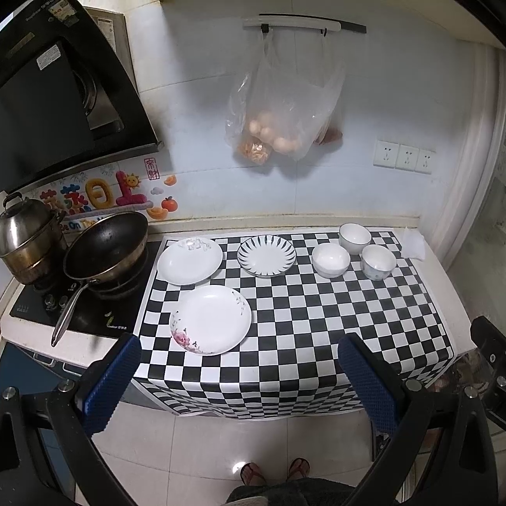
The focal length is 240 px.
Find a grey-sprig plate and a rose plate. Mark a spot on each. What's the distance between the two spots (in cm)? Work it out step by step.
Grey-sprig plate: pixel (190, 259), depth: about 72.4 cm
Rose plate: pixel (210, 319), depth: about 56.2 cm
Difference across the image: about 16.8 cm
Depth difference = 72.4 - 56.2 = 16.2 cm
Total distance = sqrt(difference across the image^2 + depth difference^2) = sqrt(16.8^2 + 16.2^2) = 23.3 cm
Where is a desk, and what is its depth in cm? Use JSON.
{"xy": [432, 311], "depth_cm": 48.7}
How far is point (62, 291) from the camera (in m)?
0.646
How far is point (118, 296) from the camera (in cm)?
61.8
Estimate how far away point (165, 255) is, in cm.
71.9
